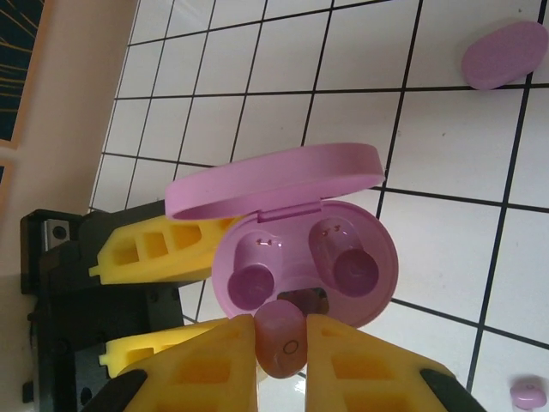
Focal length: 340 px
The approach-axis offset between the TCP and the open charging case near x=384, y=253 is 0.6 inches.
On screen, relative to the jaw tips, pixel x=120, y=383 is lower.
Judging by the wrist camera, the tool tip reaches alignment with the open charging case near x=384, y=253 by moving up.
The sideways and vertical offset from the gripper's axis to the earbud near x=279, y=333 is 0.0 inches left and 0.3 inches up.
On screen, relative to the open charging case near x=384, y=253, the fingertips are lower.
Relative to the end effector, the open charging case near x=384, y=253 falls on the right.
